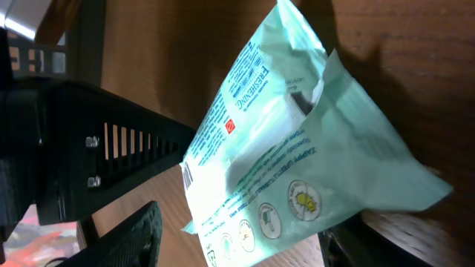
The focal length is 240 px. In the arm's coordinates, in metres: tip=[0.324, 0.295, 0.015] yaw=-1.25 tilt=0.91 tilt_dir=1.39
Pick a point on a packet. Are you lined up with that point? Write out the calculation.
Packet: at (299, 159)
Spot straight below the gripper: (242, 218)
Offset right in the picture ≈ 0.026 m
Offset up in the picture ≈ 0.027 m
Picture right, in the arm's axes = (cos(yaw), sin(yaw)) = (cos(-1.25), sin(-1.25)) = (0.315, -0.949)
Picture up, in the arm's axes = (-sin(yaw), cos(yaw)) = (0.949, 0.315)
Move = offset right × picture right + offset up × picture up = 0.026 × (0.315, -0.949) + 0.027 × (0.949, 0.315) = (0.034, -0.016) m
New position = tip + move = (0.324, 0.295) + (0.034, -0.016) = (0.358, 0.279) m
Length of the move = √(0.034² + (-0.016)²) = 0.038 m
Lined up (within 0.02 m)? 0.038 ≥ 0.02, so no
